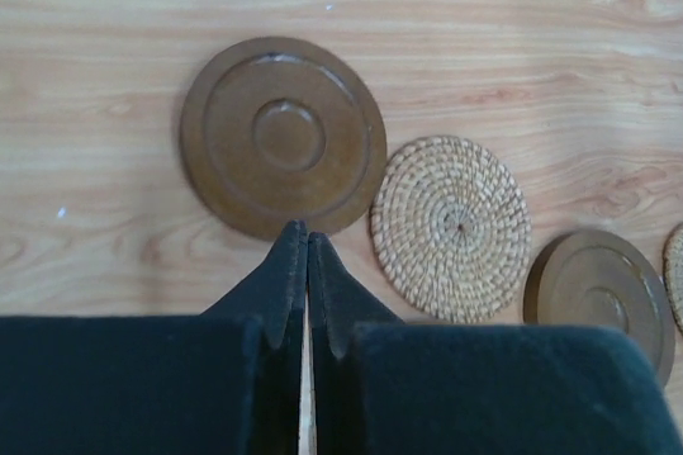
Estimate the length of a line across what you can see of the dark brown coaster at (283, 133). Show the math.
Physical size ~ 10.8 cm
Edges: (182, 147), (382, 126)
Size in pixels = sqrt((382 - 182)**2 + (147 - 126)**2) = 201 px
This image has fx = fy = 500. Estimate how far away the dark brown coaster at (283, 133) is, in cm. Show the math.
Distance from the camera = focal length * physical size / size in pixels = 500 * 10.8 / 201 = 26.9 cm
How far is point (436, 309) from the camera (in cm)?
27.0
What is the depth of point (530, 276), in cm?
29.6
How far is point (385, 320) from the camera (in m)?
0.080
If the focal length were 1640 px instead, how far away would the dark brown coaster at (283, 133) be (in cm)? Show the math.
Distance from the camera = focal length * physical size / size in pixels = 1640 * 10.8 / 201 = 88.1 cm
